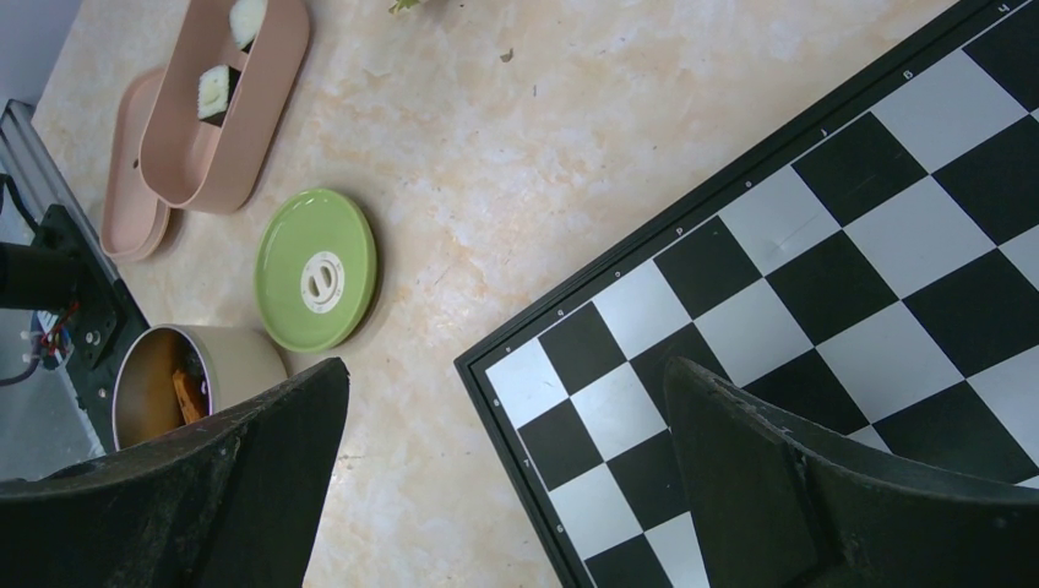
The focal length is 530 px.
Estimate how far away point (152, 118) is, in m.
0.43
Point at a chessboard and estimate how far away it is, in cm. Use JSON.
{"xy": [831, 275], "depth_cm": 21.8}
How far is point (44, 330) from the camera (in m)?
0.57
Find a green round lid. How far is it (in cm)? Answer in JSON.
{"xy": [315, 257], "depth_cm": 37.3}
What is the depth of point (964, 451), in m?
0.19
